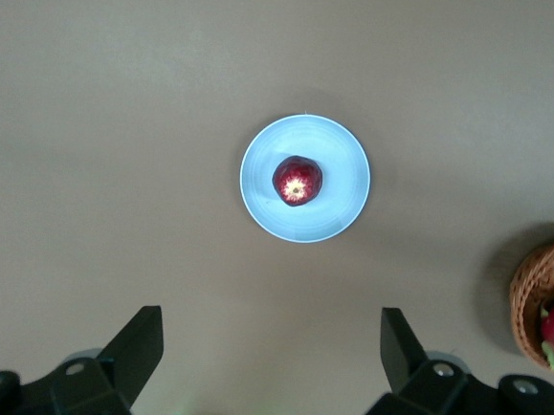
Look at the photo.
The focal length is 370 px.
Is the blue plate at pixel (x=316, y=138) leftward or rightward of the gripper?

Right, judging by the image.

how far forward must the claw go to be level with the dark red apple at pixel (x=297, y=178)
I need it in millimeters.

Looks like 355 millimeters.

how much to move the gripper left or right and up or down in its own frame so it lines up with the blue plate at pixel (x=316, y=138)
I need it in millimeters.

To line the gripper up with the blue plate at pixel (x=316, y=138) in its own frame, it should move 43 millimeters to the right and 105 millimeters up.

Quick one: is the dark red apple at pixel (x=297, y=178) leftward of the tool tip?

no

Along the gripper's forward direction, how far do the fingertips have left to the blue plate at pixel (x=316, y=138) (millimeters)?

About 423 millimeters.

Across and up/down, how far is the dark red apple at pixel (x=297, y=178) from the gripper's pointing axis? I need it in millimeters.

You'd move 13 millimeters to the right and 47 millimeters up.

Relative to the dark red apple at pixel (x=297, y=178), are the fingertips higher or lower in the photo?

The fingertips are lower in the photo.

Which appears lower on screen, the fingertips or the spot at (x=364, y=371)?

In the frame, the spot at (x=364, y=371) appears lower than the fingertips.

